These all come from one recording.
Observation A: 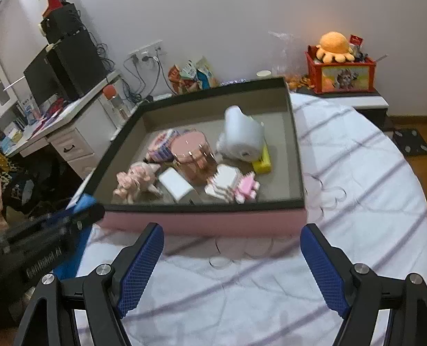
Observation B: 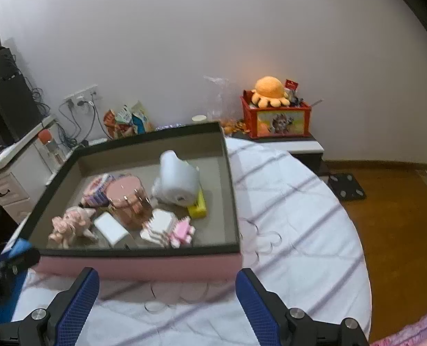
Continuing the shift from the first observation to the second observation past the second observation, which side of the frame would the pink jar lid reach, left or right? Left.
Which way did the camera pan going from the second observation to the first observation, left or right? Left.
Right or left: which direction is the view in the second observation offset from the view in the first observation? Right.
